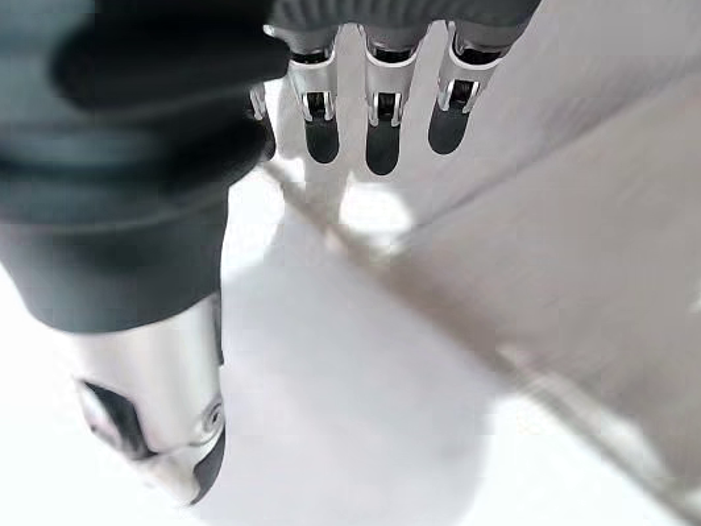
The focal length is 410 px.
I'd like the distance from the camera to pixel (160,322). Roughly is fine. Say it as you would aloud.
Ten centimetres
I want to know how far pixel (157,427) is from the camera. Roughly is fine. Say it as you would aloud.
Eleven centimetres
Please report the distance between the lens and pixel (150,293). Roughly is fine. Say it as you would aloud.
Nine centimetres
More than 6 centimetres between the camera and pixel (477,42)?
Yes
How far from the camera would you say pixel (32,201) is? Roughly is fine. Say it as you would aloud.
Seven centimetres
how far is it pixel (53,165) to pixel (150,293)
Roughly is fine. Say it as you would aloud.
Four centimetres
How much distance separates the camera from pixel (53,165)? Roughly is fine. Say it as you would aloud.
Seven centimetres
